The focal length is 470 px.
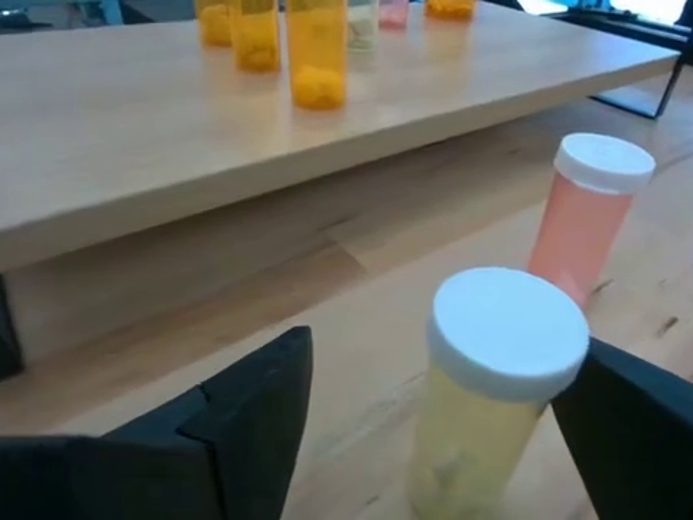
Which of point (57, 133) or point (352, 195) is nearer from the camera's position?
point (57, 133)

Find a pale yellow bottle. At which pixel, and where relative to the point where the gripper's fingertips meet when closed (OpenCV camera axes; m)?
(494, 379), offset (0.004, -0.002, -0.039)

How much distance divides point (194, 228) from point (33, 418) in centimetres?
9.3

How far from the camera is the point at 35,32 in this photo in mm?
260

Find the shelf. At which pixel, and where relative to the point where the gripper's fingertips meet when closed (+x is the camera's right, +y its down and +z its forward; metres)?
(204, 130), offset (-0.069, -0.066, 0.063)

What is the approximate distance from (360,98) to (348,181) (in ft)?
0.152

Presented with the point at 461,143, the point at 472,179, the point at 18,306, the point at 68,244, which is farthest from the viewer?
the point at 461,143

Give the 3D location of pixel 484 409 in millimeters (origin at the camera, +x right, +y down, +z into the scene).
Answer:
(23, 24, 75)

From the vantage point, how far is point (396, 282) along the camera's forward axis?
176 millimetres

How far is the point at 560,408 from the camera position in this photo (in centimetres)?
9.2

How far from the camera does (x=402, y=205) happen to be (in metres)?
0.220

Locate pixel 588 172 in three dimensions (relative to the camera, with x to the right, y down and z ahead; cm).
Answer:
(6.6, -2.4, 12.2)

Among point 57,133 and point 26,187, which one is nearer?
point 26,187

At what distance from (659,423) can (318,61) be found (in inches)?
6.48

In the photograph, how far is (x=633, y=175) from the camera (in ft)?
0.395

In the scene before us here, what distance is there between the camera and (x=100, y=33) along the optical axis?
0.879 ft

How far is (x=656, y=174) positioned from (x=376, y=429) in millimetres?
233

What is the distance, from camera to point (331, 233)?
0.201 metres

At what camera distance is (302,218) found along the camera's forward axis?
209 mm
